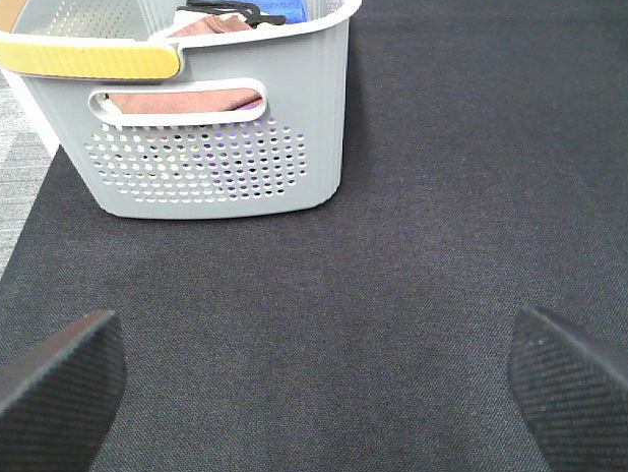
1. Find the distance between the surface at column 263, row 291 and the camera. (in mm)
397 mm
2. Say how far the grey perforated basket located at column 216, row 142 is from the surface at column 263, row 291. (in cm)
12.1 cm
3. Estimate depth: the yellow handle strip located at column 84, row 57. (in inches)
11.4 in
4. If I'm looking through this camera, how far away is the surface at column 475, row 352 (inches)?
14.2 in
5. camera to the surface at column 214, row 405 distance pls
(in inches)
13.7 in
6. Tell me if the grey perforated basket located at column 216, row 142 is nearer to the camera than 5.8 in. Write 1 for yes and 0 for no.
0
